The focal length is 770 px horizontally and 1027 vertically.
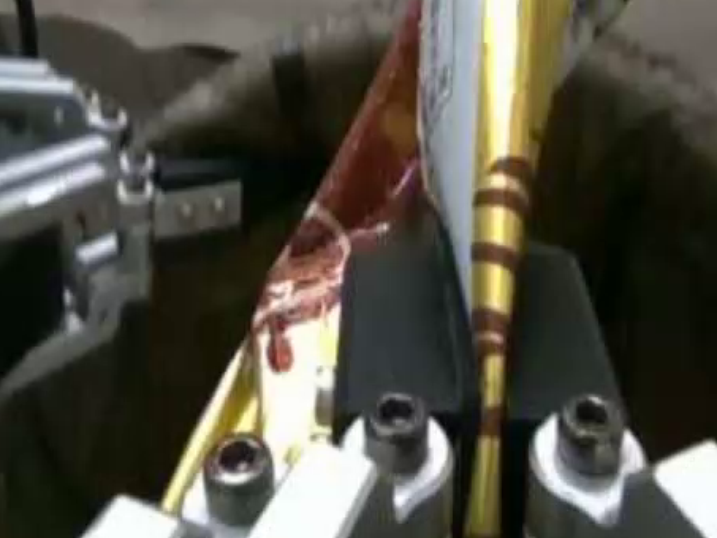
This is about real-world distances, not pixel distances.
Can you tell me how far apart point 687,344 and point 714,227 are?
0.034 metres

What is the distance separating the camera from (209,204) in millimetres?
209

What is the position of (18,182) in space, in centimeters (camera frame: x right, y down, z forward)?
(-7.3, -1.4, 16.7)

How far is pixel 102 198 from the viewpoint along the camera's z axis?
179 millimetres

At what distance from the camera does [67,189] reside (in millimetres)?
172

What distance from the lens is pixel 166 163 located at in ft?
0.667

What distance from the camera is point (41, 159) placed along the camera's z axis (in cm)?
17.3

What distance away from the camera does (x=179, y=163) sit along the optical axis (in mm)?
205

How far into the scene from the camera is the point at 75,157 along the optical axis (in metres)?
0.178

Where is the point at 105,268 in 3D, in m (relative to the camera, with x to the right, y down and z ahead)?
(-0.060, 0.000, 0.185)

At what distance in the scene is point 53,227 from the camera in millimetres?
171

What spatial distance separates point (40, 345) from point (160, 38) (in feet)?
1.446

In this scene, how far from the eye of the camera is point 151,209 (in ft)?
0.627

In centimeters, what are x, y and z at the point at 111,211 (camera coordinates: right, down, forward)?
(-5.8, -1.1, 18.3)
